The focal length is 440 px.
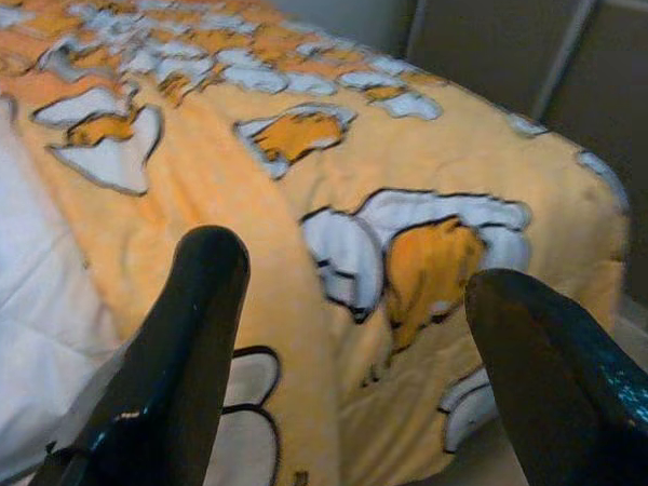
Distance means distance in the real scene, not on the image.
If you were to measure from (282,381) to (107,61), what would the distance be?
0.588m

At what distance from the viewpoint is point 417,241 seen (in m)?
0.442

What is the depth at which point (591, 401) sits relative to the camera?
0.200ft

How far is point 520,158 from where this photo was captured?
0.621 meters

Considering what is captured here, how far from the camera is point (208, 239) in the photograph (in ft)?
0.319

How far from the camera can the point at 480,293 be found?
98mm

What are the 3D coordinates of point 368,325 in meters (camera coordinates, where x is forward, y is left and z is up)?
(0.406, -0.041, -0.076)

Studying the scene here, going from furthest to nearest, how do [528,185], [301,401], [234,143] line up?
1. [528,185]
2. [234,143]
3. [301,401]

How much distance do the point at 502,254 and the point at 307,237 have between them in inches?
9.62

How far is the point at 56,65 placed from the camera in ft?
2.032

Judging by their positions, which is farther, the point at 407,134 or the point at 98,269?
the point at 407,134

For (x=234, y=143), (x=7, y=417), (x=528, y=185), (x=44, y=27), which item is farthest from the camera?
(x=44, y=27)

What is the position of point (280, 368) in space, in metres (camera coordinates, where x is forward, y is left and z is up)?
(0.339, 0.034, -0.097)

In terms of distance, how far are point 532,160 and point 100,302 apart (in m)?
0.581

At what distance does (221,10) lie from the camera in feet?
3.809

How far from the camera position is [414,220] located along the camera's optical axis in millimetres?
454

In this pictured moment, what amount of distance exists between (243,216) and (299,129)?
221 millimetres

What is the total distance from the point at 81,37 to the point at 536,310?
90.1 centimetres

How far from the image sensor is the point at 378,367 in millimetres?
424

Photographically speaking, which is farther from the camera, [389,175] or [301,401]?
[389,175]

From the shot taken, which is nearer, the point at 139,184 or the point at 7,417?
the point at 7,417

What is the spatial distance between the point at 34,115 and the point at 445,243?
46.8 cm

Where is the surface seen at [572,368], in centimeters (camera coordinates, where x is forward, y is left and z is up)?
(6.6, -3.7, -1.9)
